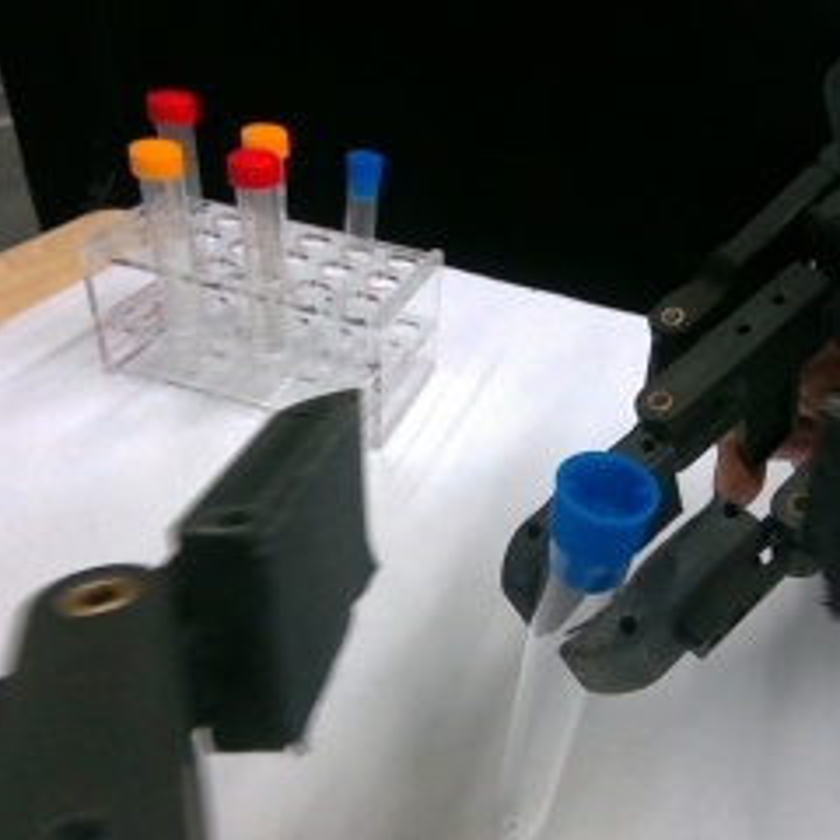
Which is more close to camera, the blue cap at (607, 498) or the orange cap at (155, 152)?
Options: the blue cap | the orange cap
the blue cap
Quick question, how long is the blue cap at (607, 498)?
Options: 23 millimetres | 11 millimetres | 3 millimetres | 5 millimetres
23 millimetres
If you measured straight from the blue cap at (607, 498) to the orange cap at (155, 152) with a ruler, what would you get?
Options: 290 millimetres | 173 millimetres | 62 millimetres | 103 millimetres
290 millimetres
